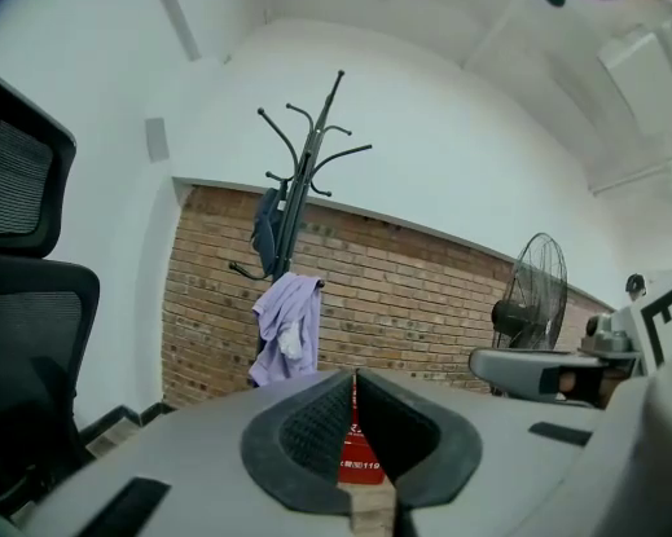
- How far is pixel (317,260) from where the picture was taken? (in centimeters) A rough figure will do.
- Approx. 99 cm.
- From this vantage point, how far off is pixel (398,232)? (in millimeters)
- Approx. 1032 mm.
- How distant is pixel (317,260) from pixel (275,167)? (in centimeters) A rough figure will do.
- Approx. 50 cm.
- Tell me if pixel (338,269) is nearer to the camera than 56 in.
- Yes.
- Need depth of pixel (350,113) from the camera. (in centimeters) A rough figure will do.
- Approx. 90 cm.
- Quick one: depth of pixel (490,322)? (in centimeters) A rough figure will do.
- Approx. 104 cm.
